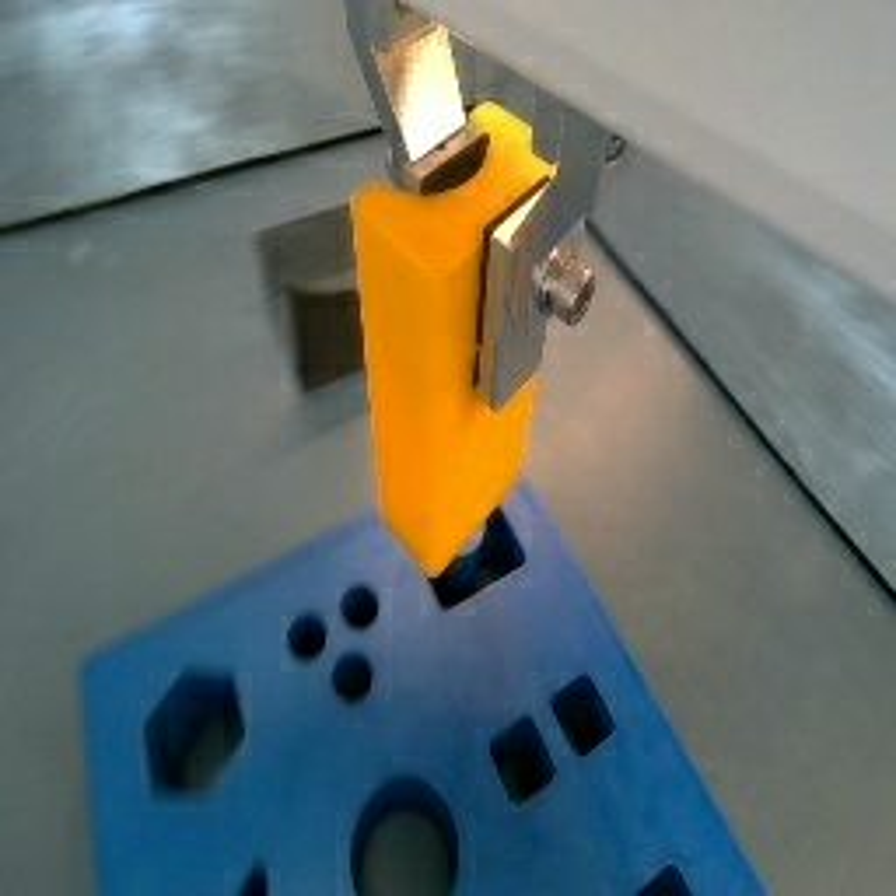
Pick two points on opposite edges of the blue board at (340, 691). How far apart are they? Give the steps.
Actual size ~ 24.9 cm
Opposite edges: (85, 691), (645, 691)
Apparent size = 645 - 85 = 560 px
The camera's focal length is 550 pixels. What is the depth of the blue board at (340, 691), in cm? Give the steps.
Depth = focal length * actual size / apparent size = 550 * 24.9 / 560 = 24.5 cm
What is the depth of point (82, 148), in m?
0.465
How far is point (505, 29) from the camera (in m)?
0.078
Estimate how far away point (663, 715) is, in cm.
24.6
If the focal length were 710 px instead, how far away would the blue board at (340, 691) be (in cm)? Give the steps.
Depth = focal length * actual size / apparent size = 710 * 24.9 / 560 = 31.6 cm
